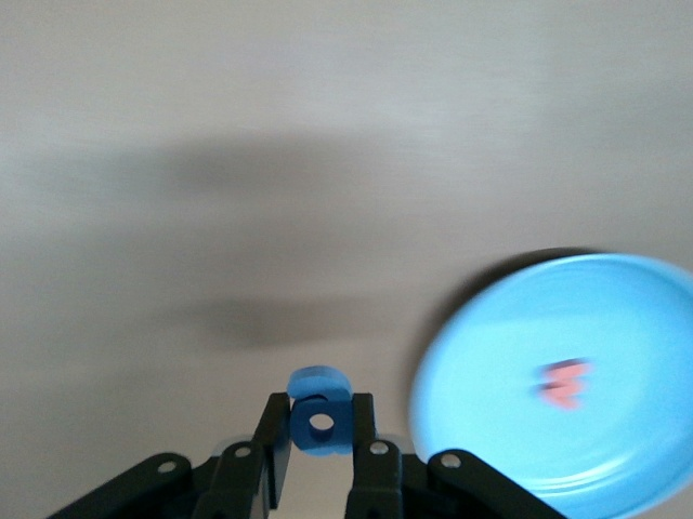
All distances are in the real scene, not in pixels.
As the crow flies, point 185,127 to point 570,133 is 9 in.
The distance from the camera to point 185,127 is 9 in.
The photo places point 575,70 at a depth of 9 in.
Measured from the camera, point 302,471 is 12 in away.
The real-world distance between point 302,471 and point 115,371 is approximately 6 in.
